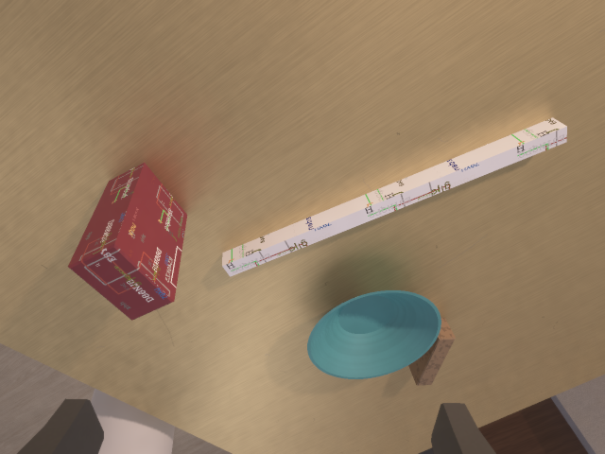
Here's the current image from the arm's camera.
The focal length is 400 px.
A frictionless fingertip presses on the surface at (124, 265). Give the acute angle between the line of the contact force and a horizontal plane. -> 89°
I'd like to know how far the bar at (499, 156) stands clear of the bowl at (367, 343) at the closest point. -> 4.8 cm
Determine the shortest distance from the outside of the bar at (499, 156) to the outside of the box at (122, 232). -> 3.6 cm
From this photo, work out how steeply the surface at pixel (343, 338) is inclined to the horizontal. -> 41°
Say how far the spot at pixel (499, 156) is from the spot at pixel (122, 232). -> 20.3 cm
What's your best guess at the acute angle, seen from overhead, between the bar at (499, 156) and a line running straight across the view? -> 22°
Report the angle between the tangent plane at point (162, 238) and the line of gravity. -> 0°
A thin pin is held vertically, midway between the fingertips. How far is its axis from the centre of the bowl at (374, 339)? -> 15.8 cm
